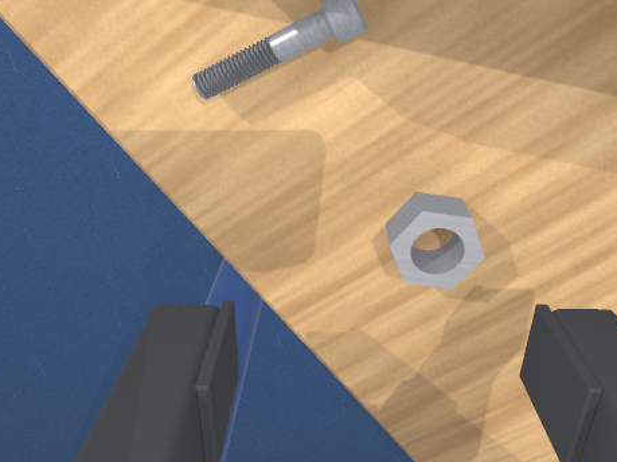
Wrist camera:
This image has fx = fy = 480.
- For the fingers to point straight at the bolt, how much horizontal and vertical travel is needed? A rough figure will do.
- left 20 mm, then up 61 mm
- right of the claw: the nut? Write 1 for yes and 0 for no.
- 1
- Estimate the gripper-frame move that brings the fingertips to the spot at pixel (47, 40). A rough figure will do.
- left 71 mm, then up 60 mm, then forward 23 mm
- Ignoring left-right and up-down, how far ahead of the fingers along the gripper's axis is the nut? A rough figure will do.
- ~16 mm
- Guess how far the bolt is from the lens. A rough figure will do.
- ~93 mm
